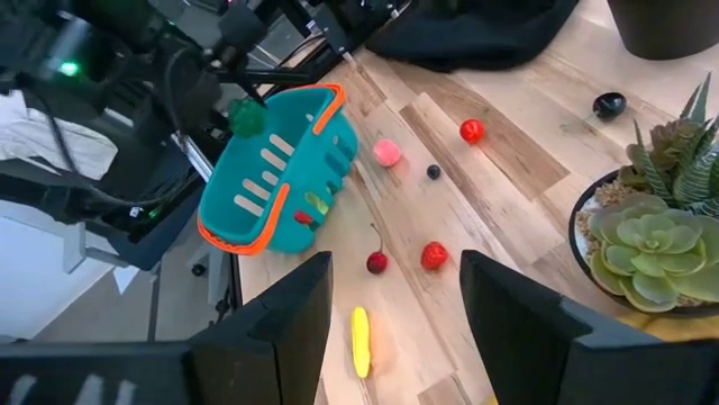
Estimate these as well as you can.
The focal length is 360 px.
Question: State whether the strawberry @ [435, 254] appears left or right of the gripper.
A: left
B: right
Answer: B

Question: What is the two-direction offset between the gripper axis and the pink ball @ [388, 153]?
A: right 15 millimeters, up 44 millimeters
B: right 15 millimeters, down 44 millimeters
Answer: B

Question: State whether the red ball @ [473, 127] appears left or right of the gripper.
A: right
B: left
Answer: A

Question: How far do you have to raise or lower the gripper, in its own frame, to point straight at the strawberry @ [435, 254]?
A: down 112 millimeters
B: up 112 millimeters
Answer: A

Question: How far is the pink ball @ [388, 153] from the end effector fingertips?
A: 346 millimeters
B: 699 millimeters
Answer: A

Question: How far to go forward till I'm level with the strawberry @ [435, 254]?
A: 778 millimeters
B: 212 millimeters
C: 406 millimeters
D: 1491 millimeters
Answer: B

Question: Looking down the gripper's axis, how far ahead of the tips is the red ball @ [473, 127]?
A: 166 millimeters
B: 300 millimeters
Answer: B

